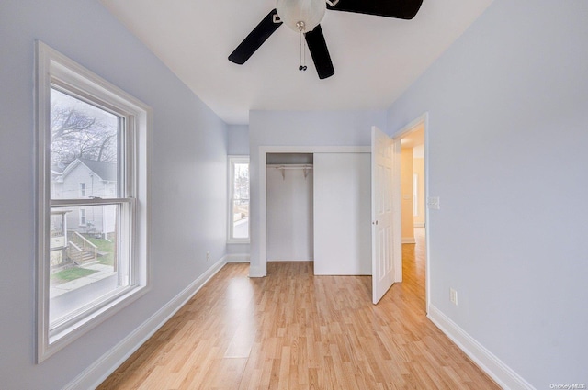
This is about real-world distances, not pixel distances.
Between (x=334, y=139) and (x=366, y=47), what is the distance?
5.39ft

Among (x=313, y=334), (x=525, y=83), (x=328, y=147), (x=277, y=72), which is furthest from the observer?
(x=328, y=147)

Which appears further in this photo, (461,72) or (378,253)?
(378,253)

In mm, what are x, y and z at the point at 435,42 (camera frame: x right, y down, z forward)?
(1216, -1307, 2047)

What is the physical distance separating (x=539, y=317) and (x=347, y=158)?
108 inches

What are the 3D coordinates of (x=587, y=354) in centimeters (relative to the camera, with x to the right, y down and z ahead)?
(139, 76, 113)

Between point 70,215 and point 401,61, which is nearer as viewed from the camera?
point 70,215

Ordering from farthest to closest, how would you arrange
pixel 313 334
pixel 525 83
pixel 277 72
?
pixel 277 72, pixel 313 334, pixel 525 83

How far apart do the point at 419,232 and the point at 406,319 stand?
5987mm

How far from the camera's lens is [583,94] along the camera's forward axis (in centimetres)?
114

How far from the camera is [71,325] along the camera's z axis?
56.9 inches

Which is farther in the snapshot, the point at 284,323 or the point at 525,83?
the point at 284,323

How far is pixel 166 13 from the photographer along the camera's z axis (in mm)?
1723

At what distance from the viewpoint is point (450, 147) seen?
84.0 inches

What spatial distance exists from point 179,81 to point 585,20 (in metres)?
3.16

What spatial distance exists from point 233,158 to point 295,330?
3.25 m

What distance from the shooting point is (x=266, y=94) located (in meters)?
3.11

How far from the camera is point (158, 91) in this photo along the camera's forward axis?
2.32 m

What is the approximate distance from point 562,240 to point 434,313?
145 cm

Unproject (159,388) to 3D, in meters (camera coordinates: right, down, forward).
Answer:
(-0.87, 1.26, 1.55)

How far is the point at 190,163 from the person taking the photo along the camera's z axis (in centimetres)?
306

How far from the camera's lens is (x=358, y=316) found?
2.48 meters

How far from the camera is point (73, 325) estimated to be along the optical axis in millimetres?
1449
